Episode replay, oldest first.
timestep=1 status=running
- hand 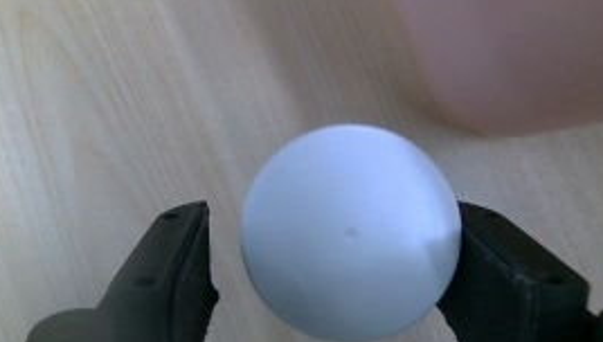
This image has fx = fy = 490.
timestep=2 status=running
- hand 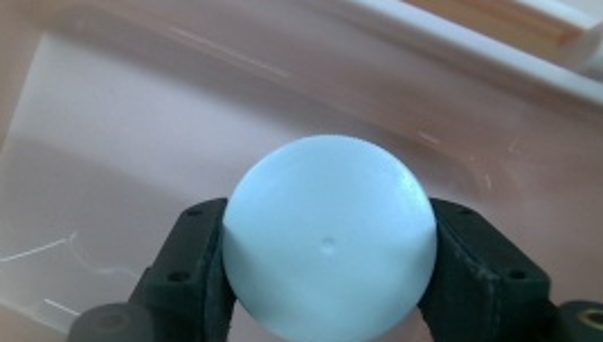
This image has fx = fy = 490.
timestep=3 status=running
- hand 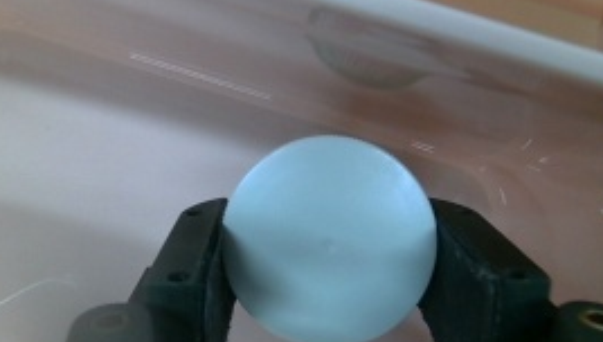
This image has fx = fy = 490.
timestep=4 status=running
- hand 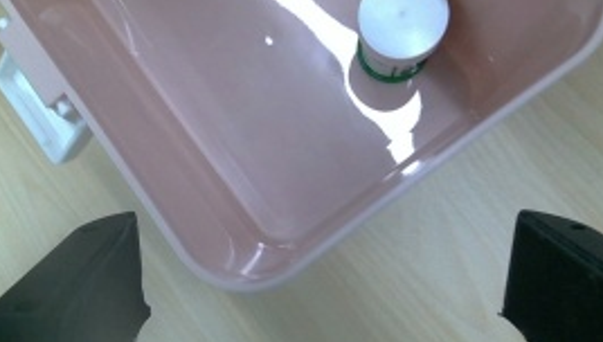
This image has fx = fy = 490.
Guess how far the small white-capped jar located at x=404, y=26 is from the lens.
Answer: 0.228 m
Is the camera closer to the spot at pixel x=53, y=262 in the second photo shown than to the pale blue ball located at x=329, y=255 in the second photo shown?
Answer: No
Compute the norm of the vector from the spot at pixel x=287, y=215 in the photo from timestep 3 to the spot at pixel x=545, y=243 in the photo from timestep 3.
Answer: 0.132 m
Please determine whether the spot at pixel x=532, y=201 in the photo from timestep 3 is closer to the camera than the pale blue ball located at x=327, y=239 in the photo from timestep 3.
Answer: No
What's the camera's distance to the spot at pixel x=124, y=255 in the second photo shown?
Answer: 0.219 m
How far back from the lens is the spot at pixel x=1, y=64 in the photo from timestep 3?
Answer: 0.182 m
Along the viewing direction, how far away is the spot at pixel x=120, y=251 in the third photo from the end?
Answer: 0.219 m
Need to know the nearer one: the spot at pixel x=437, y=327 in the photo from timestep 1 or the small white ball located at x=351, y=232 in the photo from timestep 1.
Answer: The small white ball located at x=351, y=232 in the photo from timestep 1
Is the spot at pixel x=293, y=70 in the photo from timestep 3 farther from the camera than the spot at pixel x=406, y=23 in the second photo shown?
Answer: Yes
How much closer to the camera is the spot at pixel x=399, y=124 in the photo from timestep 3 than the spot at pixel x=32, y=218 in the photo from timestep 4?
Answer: 0.119 m
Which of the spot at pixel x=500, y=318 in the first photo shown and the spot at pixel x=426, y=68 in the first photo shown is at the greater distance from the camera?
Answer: The spot at pixel x=426, y=68 in the first photo shown
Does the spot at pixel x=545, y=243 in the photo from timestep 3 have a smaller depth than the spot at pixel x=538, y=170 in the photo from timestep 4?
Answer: Yes
